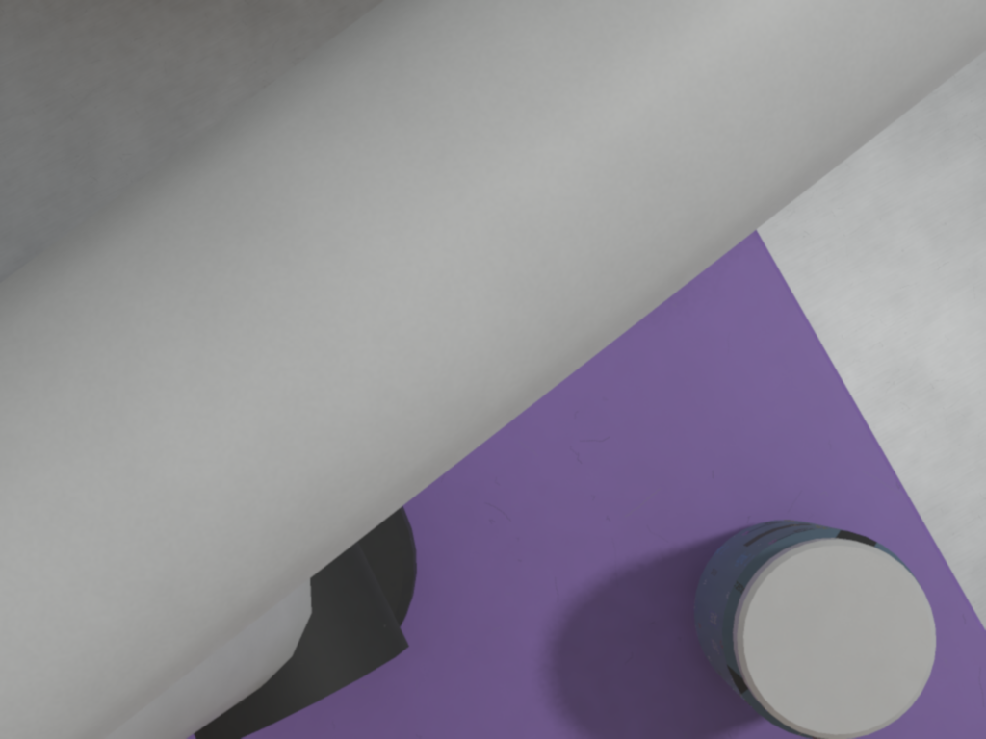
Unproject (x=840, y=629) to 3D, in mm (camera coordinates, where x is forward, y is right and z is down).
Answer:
(641, 122, 92)

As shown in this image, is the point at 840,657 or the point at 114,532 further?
the point at 840,657

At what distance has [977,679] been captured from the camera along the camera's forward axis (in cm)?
76.0

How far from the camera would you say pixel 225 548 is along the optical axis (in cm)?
24.6

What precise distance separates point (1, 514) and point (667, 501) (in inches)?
21.50

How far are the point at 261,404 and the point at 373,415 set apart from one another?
1.6 centimetres

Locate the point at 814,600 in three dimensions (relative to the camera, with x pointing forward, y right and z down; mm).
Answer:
(641, 113, 81)

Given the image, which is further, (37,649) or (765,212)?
(765,212)

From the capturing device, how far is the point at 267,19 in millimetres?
1676

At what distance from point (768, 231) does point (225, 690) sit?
3.952ft

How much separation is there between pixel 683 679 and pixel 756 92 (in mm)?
535

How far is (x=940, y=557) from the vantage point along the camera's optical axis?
2.501 feet

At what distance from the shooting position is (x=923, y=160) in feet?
5.47

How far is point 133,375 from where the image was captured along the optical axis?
0.24 metres

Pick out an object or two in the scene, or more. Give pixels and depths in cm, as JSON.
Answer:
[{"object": "jar", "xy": [816, 627], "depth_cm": 64.1}]

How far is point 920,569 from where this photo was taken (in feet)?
2.50

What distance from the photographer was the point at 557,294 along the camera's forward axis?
253 millimetres
